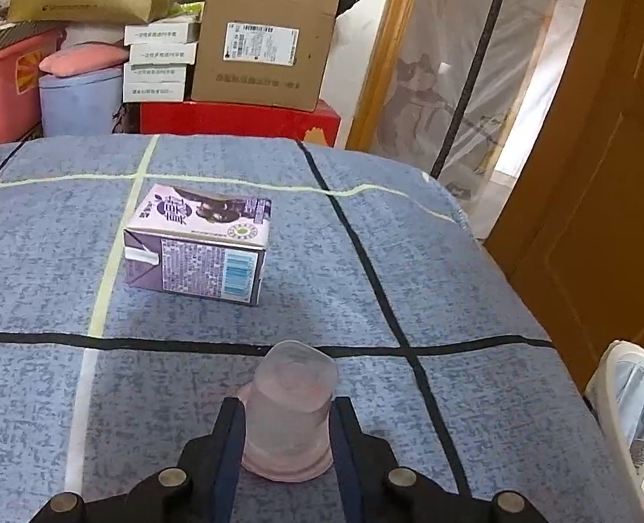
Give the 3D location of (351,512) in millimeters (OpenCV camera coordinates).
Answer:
(8, 57, 70)

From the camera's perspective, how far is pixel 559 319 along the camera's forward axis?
0.97m

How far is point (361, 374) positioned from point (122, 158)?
0.892ft

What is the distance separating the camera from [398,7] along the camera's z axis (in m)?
0.69

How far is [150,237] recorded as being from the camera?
15.8 centimetres

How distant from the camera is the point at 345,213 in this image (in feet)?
0.93

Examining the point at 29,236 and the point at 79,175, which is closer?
the point at 29,236

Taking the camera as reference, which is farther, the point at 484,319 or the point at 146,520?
the point at 484,319

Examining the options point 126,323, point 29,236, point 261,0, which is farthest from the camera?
point 261,0

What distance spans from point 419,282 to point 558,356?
0.12 metres

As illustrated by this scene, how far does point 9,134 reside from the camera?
46.8 cm

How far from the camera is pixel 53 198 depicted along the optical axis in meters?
0.22

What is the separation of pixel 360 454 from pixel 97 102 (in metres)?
0.71

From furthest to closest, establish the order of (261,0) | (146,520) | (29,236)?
1. (261,0)
2. (29,236)
3. (146,520)

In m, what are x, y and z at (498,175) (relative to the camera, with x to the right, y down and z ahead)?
(0.722, -0.372, 1.355)

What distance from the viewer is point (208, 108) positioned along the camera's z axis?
61.7cm

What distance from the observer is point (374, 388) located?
160mm

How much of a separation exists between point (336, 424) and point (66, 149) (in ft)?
1.15

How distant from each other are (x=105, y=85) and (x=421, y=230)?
0.61m

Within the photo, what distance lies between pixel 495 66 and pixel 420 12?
33.7cm

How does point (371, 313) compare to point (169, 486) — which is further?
point (371, 313)

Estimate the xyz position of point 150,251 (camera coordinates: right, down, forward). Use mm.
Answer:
(-81, -7, 162)

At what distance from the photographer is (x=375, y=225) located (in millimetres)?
278
